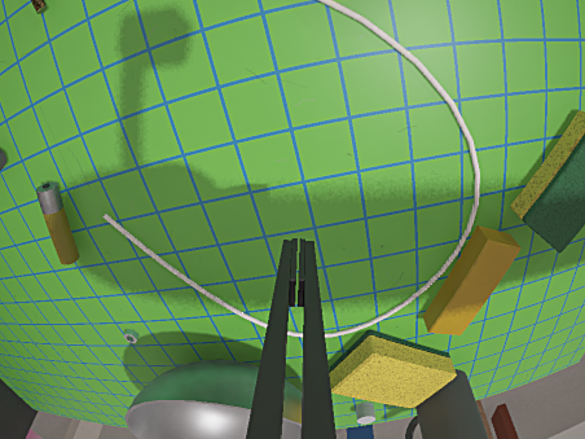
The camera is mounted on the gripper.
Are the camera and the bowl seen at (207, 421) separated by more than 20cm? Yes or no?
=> Yes
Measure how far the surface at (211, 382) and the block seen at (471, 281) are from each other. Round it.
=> 21cm
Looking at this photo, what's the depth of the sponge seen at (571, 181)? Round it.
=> 18cm
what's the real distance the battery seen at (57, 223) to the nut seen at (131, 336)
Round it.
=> 13cm
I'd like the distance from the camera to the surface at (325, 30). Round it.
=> 16cm
